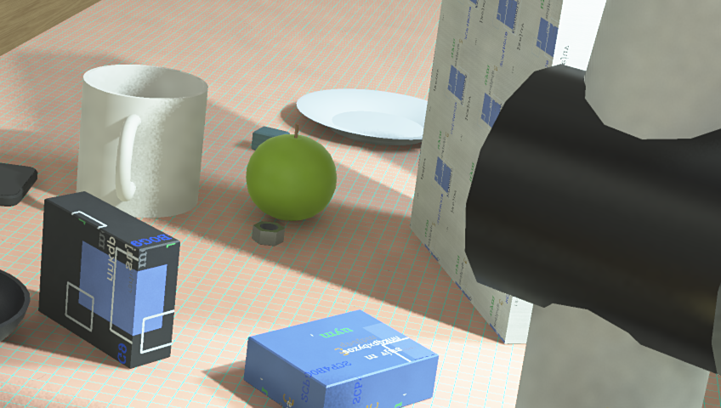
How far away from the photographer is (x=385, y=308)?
3.080 feet

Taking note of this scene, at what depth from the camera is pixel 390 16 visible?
175.5cm

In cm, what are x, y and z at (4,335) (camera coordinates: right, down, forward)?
(-19.1, 7.1, 79.2)

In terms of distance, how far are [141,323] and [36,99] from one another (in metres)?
0.51

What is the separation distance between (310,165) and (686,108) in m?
0.49

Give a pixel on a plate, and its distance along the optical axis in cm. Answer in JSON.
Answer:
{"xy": [367, 115], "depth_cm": 133.4}

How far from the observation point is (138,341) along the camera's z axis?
81.4cm

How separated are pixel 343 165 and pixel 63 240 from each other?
396 mm

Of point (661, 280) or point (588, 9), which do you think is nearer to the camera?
point (661, 280)

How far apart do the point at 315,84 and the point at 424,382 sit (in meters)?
0.65

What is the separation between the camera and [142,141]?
101.7cm

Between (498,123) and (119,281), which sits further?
(119,281)

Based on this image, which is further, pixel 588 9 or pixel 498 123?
pixel 588 9

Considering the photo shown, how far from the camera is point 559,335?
60.6 centimetres

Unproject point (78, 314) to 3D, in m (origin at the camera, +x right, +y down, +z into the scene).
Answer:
(-0.161, 0.063, 0.843)

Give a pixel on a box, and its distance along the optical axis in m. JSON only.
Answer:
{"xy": [340, 365], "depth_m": 0.792}

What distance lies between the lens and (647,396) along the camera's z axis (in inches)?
23.59

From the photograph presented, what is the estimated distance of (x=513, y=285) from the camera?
0.61 m

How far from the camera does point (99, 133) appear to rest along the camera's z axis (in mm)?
1023
